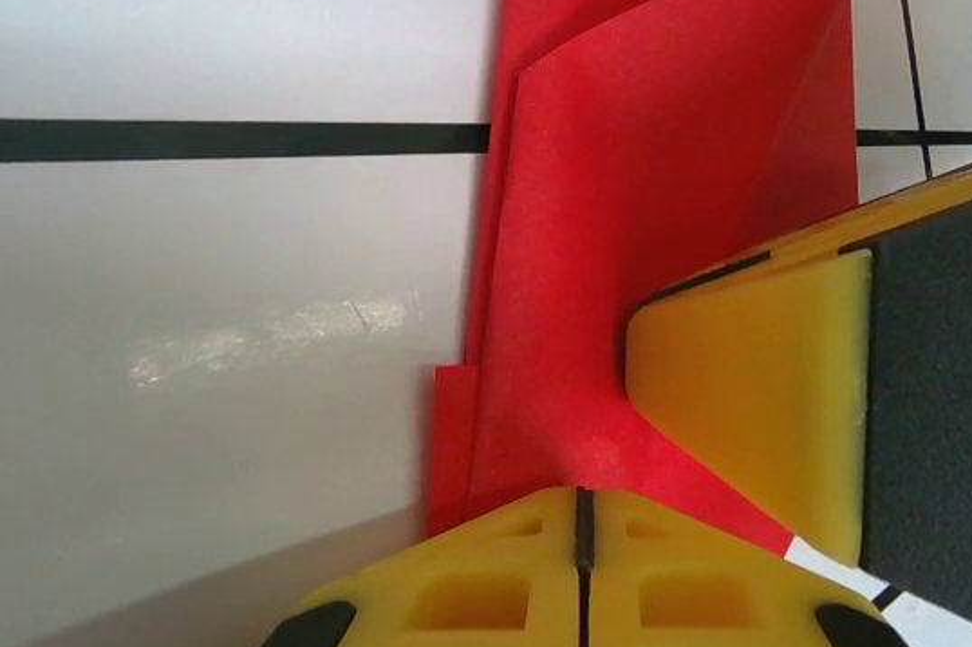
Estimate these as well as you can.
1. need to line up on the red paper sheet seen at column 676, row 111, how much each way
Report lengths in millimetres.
Adjust 15 millimetres to the right and 43 millimetres up.
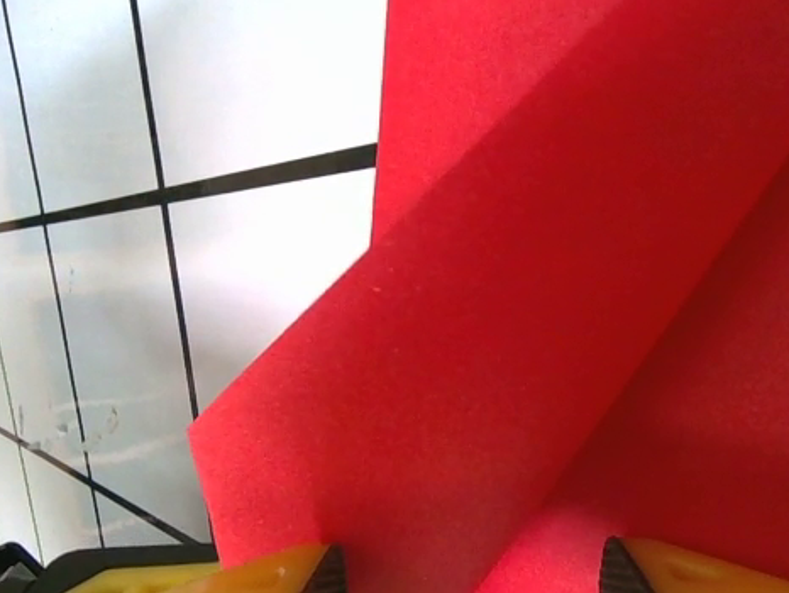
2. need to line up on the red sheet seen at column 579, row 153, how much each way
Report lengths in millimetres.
Adjust 12 millimetres to the right and 56 millimetres up.
